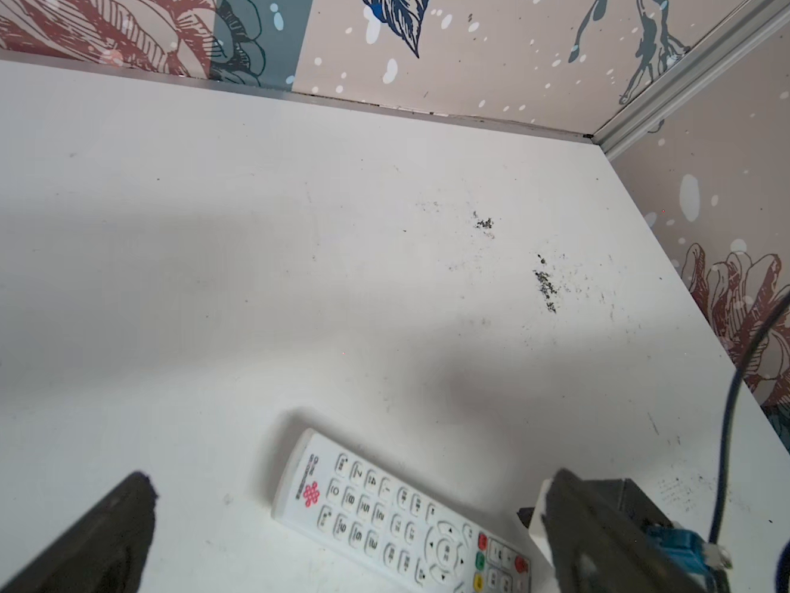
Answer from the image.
### Aligning with the long white plastic remote control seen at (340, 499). Lateral correction? Vertical correction? Tell me briefly.
0.2 centimetres left and 14.2 centimetres down, roughly.

### Would a 6.3 centimetres advance of the TCP along its approach vector fall short of the long white plastic remote control?
yes

